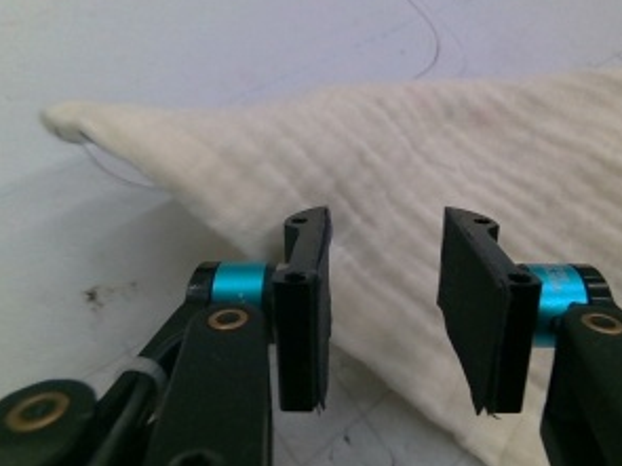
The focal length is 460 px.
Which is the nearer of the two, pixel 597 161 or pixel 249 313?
pixel 249 313

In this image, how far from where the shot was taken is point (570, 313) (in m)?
0.07

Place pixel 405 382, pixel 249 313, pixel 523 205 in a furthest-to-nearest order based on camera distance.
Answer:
pixel 523 205 > pixel 405 382 > pixel 249 313

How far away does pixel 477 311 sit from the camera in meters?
0.08

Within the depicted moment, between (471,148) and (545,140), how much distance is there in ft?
0.10

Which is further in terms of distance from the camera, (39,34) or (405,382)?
(39,34)

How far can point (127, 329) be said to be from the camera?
121mm

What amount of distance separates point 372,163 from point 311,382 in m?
0.07

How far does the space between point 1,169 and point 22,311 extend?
4.4cm

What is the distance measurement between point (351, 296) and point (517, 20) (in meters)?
0.16

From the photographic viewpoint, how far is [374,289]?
0.12 metres

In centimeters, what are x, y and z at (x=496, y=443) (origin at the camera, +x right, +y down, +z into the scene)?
(5.0, 5.7, 12.1)

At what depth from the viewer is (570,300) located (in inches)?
2.93

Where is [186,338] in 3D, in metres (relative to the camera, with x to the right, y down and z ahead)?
(-0.018, 0.015, 0.066)

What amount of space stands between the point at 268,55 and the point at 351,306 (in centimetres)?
9.9

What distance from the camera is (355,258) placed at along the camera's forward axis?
0.399 feet

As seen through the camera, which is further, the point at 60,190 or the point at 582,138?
the point at 582,138

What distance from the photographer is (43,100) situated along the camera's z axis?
14.7cm

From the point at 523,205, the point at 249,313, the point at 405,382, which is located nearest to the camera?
the point at 249,313

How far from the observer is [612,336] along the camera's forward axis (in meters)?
0.06

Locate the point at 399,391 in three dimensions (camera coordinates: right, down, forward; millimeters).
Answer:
(24, 43, 124)

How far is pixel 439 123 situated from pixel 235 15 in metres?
0.09

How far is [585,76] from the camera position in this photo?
0.18 m
